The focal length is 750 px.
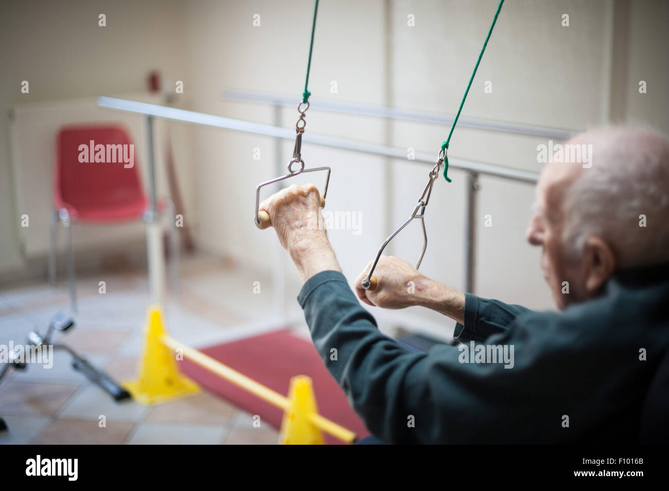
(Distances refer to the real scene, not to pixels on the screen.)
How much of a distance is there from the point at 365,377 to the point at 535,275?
191 cm

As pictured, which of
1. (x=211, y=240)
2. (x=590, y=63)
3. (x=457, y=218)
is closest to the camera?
(x=590, y=63)

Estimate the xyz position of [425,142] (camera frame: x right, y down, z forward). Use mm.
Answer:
(386, -440, 3188)

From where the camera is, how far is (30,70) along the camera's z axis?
4148mm

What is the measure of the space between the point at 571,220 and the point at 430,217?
2.27m

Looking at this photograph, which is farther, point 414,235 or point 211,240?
point 211,240

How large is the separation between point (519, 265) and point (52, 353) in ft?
6.20

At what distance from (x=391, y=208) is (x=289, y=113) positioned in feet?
2.83

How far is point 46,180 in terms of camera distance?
421cm

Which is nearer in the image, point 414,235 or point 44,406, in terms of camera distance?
point 44,406

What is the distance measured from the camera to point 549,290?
2662 millimetres

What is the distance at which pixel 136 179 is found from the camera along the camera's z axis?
4.34 meters

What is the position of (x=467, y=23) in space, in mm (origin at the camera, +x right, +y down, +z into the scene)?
(459, -770, 2596)

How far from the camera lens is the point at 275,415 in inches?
104

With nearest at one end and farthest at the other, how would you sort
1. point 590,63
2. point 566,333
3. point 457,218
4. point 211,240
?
point 566,333 → point 590,63 → point 457,218 → point 211,240

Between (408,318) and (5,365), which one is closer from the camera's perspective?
(5,365)

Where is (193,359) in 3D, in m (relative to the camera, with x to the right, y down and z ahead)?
(-0.53, 0.43, 2.80)

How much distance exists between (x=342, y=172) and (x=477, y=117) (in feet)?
2.86

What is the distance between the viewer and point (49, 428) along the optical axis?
2545 mm

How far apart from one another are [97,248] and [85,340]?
1.26 meters

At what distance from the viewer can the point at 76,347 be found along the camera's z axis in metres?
3.31

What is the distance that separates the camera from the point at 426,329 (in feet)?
10.5

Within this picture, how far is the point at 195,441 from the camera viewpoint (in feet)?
8.25
